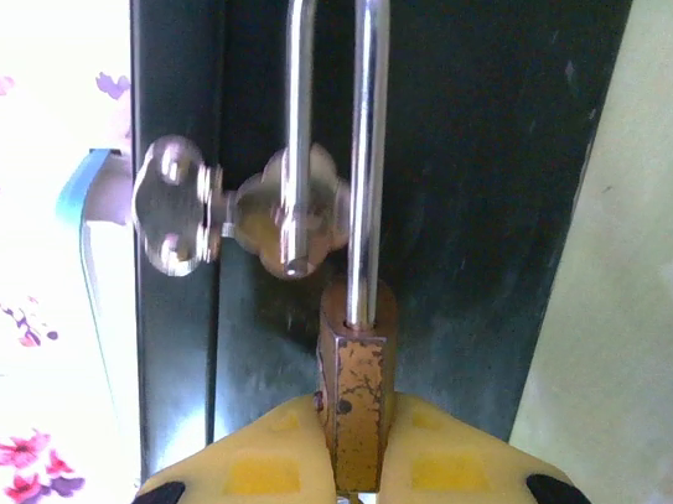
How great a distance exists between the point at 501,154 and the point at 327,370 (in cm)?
5.6

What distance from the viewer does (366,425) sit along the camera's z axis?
0.077 metres

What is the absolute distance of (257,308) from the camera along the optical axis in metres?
0.108

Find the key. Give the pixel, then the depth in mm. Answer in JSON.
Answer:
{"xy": [176, 224], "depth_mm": 93}

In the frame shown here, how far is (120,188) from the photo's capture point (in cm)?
30.9

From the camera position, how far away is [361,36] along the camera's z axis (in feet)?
0.220

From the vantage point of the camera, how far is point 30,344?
72.2 centimetres

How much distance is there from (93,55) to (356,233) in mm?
493

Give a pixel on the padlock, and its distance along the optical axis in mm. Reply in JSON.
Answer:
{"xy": [355, 373], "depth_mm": 78}

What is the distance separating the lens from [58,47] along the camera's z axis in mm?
459

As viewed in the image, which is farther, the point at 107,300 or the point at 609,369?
the point at 107,300

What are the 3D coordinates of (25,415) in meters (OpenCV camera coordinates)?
(-0.457, 0.240, 0.718)

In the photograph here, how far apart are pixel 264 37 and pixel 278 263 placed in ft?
0.138

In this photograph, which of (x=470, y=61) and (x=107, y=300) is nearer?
(x=470, y=61)

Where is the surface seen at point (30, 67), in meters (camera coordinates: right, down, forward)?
(-0.300, -0.181, 0.469)

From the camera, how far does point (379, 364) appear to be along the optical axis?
78 millimetres

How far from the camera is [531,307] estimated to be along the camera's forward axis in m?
0.111

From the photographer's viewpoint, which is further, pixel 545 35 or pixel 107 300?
pixel 107 300

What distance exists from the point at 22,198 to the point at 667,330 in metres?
0.646
